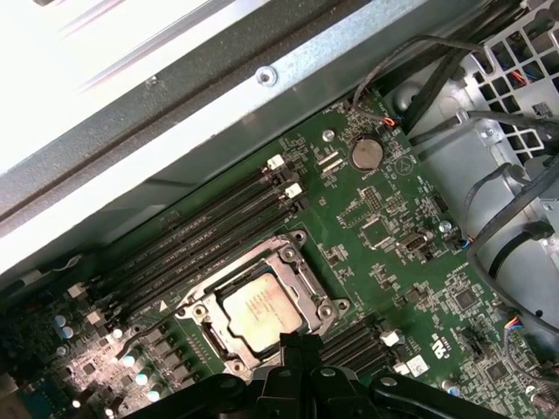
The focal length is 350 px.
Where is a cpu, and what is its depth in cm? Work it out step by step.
Position in the image: (263, 309)
Edge pixels: (231, 333), (288, 296)
Size in pixels = √((288 − 231)² + (333 − 296)²) = 68 px
Real size ≈ 4.5 cm
Depth = focal length × real size / size in pixels = 350 × 4.5 / 68 = 23.2 cm
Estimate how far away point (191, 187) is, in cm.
21.5
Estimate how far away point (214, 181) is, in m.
0.225
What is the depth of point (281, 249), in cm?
22.8
